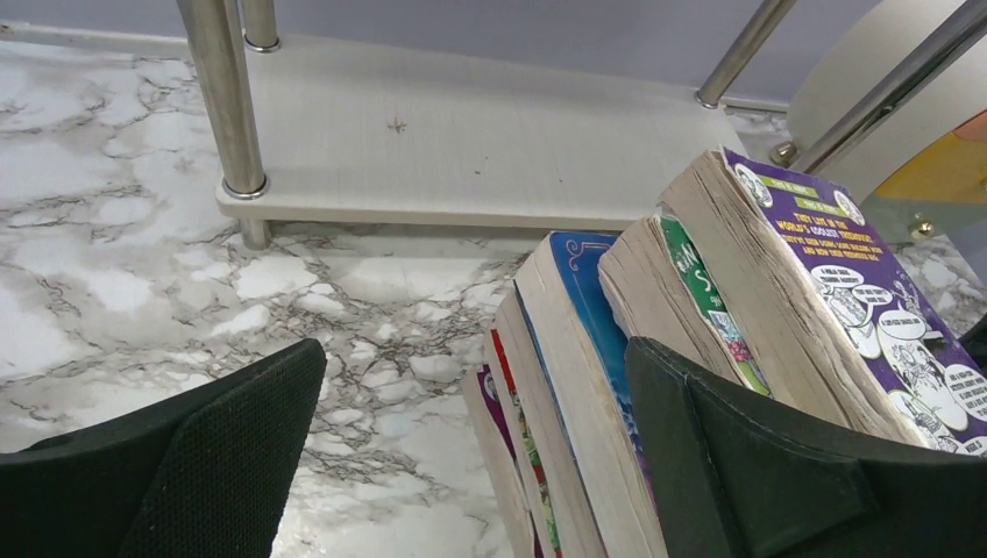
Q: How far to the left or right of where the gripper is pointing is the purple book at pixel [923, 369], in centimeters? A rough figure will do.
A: right by 18
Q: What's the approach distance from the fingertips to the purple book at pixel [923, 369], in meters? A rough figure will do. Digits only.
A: 0.02
